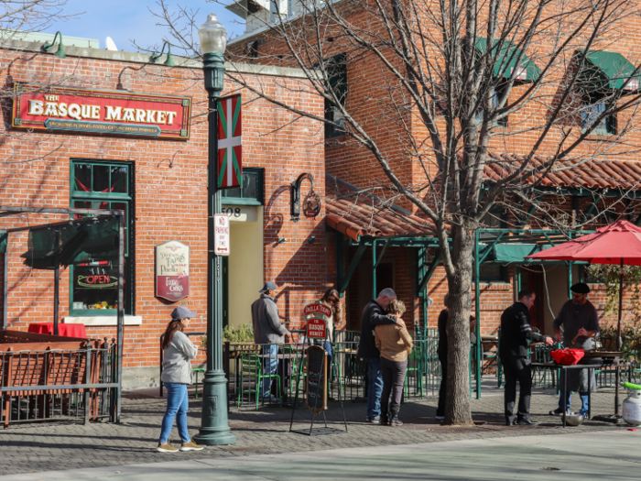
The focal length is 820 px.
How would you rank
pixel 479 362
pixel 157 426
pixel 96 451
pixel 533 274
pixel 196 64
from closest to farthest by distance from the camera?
1. pixel 96 451
2. pixel 157 426
3. pixel 479 362
4. pixel 196 64
5. pixel 533 274

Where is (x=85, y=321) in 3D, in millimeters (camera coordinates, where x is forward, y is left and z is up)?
(14117, 4057, -1392)

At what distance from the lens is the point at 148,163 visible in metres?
14.8

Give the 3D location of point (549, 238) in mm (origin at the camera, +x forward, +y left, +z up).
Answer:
(14648, -4111, 33)

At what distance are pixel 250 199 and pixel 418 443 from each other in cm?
743

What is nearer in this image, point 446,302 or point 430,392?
point 446,302

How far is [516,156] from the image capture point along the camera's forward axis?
1675 cm

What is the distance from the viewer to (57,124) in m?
14.0

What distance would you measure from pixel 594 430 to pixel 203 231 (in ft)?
25.6

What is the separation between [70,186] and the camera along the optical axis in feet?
46.8

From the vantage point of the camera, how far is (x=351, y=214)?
1609 centimetres

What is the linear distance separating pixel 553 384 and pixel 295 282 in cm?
521

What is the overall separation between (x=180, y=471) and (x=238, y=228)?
9119 millimetres

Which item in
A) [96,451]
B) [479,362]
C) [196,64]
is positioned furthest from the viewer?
[196,64]

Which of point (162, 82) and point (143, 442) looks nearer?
point (143, 442)

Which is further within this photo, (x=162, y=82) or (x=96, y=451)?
(x=162, y=82)

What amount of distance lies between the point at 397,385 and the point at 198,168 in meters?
6.43

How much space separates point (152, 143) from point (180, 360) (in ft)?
22.3

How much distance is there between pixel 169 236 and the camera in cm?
1487

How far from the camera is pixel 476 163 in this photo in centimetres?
1090

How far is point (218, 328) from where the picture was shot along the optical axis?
9.48 meters

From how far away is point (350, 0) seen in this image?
12445 millimetres

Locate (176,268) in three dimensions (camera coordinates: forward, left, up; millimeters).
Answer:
(14844, 2620, -516)
